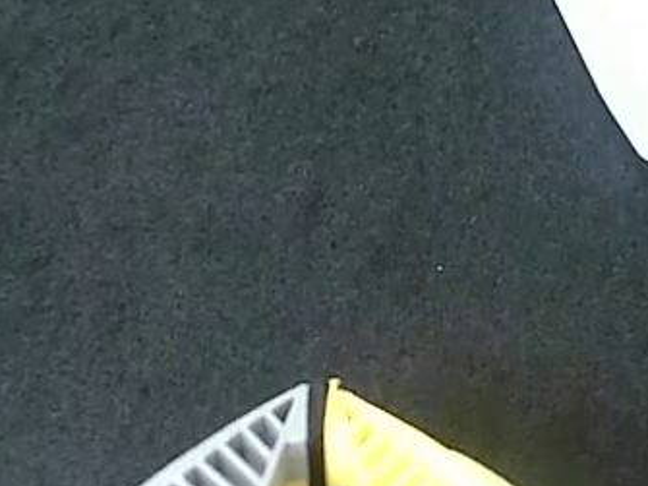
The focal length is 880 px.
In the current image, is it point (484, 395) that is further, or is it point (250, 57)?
point (250, 57)

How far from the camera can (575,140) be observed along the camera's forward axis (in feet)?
0.542

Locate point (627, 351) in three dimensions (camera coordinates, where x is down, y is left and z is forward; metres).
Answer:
(0.019, -0.054, 0.154)

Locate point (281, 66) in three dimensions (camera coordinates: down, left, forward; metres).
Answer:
(-0.034, 0.008, 0.173)

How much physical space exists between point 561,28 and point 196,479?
114 mm

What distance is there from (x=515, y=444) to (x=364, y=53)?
0.260 ft

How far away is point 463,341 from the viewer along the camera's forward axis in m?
0.156

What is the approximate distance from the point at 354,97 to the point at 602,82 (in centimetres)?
4.6

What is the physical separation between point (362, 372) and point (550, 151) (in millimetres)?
55

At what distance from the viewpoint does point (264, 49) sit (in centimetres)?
17.4

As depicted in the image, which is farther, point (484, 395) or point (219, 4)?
point (219, 4)

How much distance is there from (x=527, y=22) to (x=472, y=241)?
1.82 inches

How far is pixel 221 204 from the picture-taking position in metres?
0.165

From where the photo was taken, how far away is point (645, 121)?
153mm

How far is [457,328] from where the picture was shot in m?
0.156

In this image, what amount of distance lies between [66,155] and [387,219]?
0.062 metres

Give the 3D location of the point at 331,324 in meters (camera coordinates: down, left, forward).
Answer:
(0.015, -0.001, 0.158)

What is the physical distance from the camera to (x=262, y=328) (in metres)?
0.158

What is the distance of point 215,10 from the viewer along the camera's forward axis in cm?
17.7

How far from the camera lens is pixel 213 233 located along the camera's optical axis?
0.164 metres
